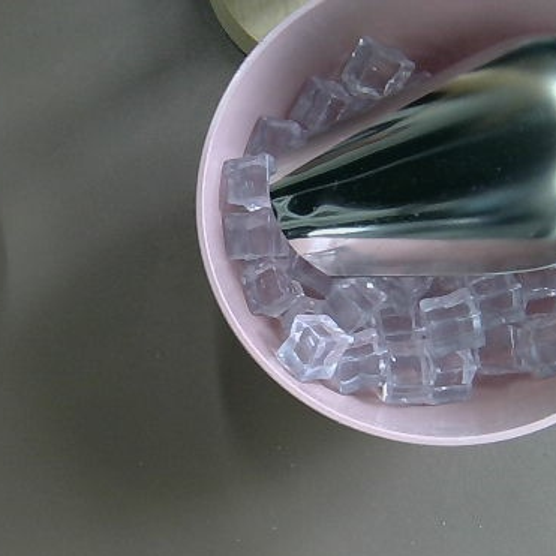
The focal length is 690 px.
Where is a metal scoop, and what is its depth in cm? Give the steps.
Location: (504, 165)
Opposite edges: (450, 70), (540, 266)
Size in the image = √((540 − 450)² + (266 − 70)²) = 216 px
Actual size ≈ 8.9 cm
Depth = focal length × actual size / size in the image = 690 × 8.9 / 216 = 28.4 cm
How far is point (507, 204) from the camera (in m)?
0.27
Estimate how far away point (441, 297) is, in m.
0.32
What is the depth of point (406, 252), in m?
0.29
